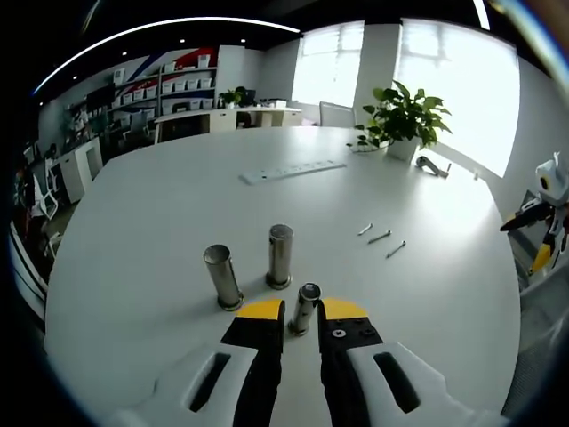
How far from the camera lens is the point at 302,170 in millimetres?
435

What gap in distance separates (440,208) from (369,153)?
1.340ft

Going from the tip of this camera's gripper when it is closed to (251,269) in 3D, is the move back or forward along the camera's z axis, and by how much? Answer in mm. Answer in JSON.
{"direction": "forward", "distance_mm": 77}

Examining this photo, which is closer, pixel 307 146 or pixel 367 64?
pixel 307 146

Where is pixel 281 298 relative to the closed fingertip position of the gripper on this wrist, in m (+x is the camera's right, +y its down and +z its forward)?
(-0.019, 0.019, 0.053)

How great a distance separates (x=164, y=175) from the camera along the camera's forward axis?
35.6 centimetres

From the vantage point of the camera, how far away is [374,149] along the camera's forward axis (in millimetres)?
785

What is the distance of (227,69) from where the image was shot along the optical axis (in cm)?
356.2

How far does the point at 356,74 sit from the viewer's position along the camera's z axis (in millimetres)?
2338

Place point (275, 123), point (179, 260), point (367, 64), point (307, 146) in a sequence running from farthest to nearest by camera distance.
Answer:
1. point (275, 123)
2. point (367, 64)
3. point (307, 146)
4. point (179, 260)

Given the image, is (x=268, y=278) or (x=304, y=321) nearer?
(x=304, y=321)

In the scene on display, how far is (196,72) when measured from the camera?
10.428ft

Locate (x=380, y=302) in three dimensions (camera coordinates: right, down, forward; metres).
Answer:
(0.087, 0.090, 0.171)

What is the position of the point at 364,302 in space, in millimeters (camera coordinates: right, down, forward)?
(70, 87, 172)

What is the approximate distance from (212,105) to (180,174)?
16.072 feet

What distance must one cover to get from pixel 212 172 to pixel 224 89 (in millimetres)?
5099

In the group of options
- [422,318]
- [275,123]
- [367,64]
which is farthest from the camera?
[275,123]

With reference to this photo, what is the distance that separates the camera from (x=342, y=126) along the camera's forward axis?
156.2 cm

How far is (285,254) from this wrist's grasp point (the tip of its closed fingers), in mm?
50

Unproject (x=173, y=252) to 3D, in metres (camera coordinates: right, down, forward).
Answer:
(-0.152, 0.042, 0.191)

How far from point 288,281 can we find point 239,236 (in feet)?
0.30

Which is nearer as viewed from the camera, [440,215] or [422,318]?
[422,318]

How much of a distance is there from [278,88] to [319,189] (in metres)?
4.74

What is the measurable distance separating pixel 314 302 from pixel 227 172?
364mm

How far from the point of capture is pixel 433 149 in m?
1.80

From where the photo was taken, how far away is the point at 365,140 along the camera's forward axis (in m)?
0.63

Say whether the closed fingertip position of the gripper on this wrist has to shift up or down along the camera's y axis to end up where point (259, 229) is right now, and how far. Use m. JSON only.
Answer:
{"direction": "up", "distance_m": 0.043}
